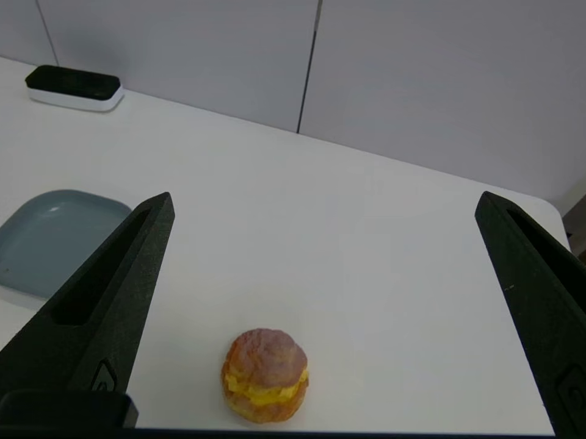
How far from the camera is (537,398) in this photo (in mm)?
386

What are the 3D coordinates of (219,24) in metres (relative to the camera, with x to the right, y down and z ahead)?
(-0.097, -0.258, 0.521)

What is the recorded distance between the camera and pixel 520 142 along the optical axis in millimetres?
536

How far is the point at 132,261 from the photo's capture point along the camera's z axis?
8.8 centimetres

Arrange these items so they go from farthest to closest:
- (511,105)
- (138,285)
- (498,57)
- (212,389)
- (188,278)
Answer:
(511,105) > (498,57) > (188,278) > (212,389) > (138,285)

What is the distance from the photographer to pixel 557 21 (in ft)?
1.393

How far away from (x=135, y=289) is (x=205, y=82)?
0.559m

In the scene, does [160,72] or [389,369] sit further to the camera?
[160,72]

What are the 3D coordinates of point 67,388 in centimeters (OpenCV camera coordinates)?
(-3.5, 2.6, 6.0)

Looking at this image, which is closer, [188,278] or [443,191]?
[188,278]

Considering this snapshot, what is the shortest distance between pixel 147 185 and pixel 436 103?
0.393m

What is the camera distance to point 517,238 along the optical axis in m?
0.095

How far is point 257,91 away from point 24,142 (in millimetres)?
324

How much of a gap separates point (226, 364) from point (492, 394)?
26.0cm

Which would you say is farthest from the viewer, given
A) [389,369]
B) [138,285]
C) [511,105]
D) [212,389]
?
[511,105]

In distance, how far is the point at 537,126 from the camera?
0.514m

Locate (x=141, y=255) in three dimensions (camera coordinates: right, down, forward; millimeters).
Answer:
(-36, 9, 93)

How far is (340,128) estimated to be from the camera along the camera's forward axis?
592mm

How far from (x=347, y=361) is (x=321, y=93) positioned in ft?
1.181

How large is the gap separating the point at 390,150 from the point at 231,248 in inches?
11.52

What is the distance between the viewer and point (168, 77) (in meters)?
0.602

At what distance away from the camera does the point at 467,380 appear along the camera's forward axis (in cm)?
38.9

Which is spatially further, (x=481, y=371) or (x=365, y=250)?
(x=365, y=250)
